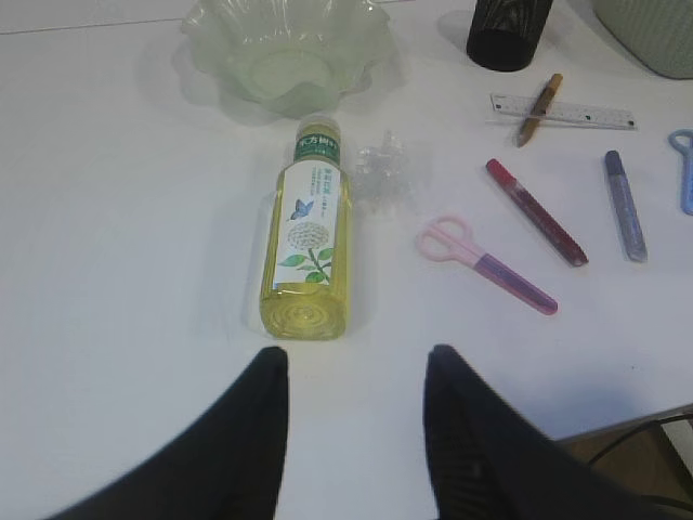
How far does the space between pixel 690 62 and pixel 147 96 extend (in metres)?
0.596

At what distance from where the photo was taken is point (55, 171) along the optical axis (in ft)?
1.589

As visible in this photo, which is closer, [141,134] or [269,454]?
[269,454]

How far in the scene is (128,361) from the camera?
0.373 meters

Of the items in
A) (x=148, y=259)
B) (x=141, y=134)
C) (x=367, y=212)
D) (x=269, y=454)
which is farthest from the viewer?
(x=141, y=134)

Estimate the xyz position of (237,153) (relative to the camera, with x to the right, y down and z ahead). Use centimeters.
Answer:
(-10.5, -8.5, 51.2)

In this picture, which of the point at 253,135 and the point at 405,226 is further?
the point at 253,135

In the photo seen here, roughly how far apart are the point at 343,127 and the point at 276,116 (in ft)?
0.232

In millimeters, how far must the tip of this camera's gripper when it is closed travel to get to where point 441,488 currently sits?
28

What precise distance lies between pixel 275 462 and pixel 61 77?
0.592 m

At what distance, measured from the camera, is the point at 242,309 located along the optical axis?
0.404m

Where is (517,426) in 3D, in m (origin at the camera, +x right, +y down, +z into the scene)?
(0.027, 0.029, 0.085)

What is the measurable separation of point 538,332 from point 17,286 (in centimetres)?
39.5

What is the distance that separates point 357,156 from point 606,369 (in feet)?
0.924

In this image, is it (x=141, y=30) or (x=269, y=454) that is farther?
(x=141, y=30)

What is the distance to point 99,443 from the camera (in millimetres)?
338

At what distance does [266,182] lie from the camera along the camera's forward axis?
1.606 ft

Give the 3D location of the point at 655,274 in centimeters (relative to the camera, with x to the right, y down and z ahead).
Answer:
(25.5, 2.7, 44.4)

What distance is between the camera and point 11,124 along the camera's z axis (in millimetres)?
521

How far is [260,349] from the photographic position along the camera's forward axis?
38.2cm

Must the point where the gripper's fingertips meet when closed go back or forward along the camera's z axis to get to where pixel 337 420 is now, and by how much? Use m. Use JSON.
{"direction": "forward", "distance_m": 0.234}

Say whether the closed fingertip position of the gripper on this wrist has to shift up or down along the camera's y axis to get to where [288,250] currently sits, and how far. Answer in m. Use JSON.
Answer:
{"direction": "up", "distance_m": 0.026}

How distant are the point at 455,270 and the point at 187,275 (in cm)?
21.5

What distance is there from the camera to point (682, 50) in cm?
59.2

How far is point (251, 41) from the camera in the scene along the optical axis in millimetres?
613

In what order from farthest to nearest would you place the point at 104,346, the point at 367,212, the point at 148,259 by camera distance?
the point at 367,212, the point at 148,259, the point at 104,346

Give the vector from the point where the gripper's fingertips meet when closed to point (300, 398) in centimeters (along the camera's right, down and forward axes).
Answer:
(-3.4, 7.4, 24.2)
